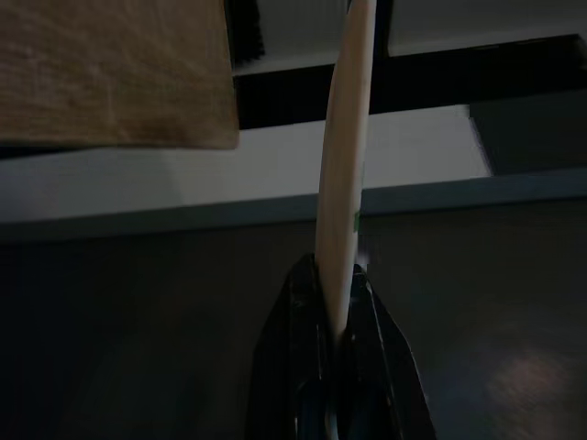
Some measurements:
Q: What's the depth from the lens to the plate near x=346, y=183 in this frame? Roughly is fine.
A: Roughly 7 centimeters
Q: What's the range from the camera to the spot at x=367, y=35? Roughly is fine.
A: Roughly 7 centimeters
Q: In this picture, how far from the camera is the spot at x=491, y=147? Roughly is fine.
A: Roughly 66 centimeters
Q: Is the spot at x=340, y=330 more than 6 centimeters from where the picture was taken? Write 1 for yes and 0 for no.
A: 1
